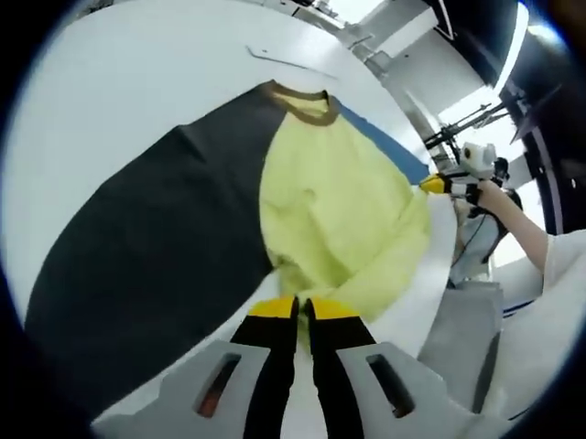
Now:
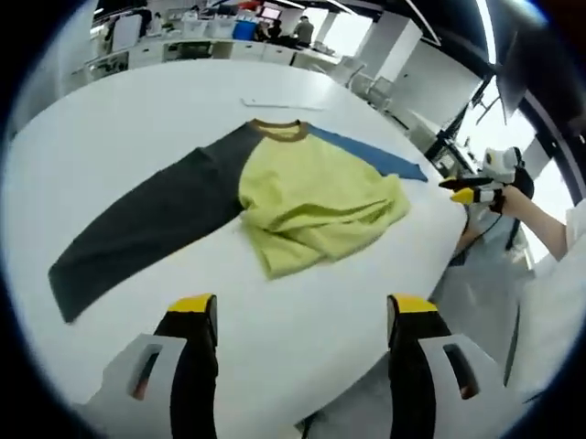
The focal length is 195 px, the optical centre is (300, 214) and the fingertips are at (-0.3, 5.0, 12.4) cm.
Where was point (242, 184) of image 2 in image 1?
[264, 207]
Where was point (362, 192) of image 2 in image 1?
[397, 214]
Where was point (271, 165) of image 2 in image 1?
[301, 168]
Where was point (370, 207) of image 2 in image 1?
[404, 235]
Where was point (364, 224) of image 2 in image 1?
[401, 264]
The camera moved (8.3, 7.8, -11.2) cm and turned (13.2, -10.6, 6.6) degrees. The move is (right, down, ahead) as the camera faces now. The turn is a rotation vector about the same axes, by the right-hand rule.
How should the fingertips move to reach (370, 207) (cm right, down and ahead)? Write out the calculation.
Match in image 1: (404, 235)
Lens distortion: too large to triangulate
Estimated depth ≈ 30.4 cm
Right of the camera ≈ 11.4 cm
Down from the camera ≈ -1.3 cm
From the fingertips = (right, down, depth) - fingertips = (11.4, -1.3, 30.4) - (-0.3, 5.0, 12.4) = (11.7, -6.3, 18.0) cm
Between the fingers? no
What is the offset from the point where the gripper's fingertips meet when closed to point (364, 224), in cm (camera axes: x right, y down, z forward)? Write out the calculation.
Match in image 1: (401, 264)
Lens distortion: too large to triangulate
Estimated depth ≈ 28.8 cm
Right of the camera ≈ 9.9 cm
Down from the camera ≈ 1.5 cm
From the fingertips = (right, down, depth) - fingertips = (9.9, 1.5, 28.8) - (-0.3, 5.0, 12.4) = (10.2, -3.5, 16.4) cm
Between the fingers? no
